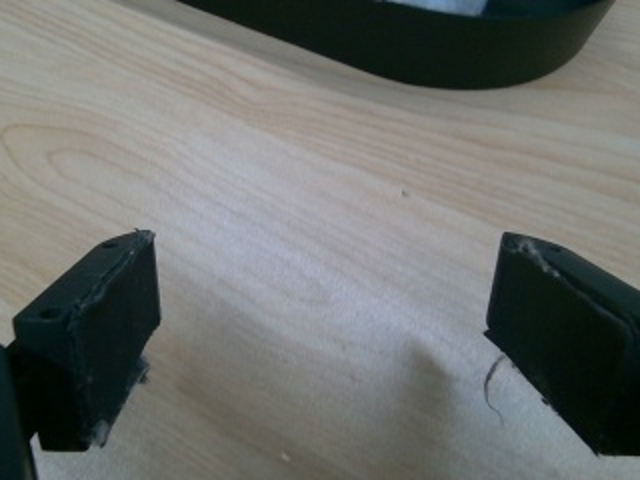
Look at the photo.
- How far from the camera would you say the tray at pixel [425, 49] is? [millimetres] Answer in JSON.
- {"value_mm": 158}
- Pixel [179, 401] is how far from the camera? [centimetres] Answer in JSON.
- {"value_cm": 10.5}
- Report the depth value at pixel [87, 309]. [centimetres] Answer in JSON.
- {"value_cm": 6.3}
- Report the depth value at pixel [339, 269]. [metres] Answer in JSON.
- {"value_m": 0.128}
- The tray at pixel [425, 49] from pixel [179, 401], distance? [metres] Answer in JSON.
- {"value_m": 0.141}
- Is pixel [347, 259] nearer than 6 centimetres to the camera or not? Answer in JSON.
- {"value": false}
